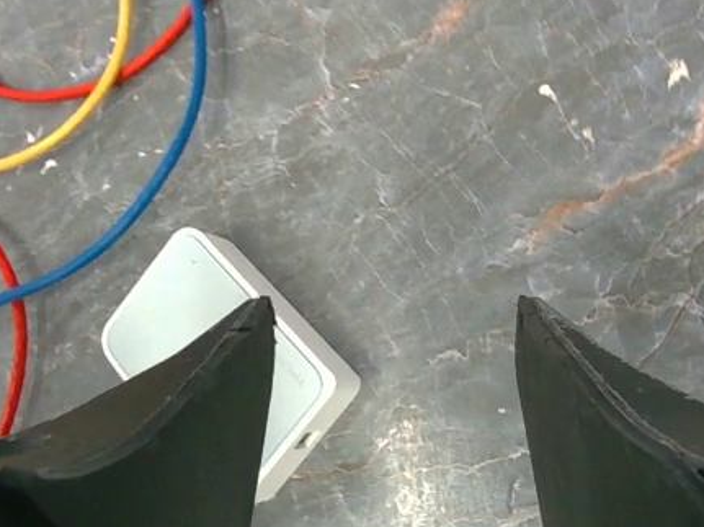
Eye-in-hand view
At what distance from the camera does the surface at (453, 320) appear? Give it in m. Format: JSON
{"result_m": 0.27}
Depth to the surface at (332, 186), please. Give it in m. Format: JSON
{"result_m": 0.30}
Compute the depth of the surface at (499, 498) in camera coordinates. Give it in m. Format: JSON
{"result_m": 0.25}
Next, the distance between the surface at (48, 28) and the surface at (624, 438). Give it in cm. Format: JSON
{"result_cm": 42}
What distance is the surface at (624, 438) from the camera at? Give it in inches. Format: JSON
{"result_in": 3}
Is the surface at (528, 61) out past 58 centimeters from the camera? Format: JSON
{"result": false}
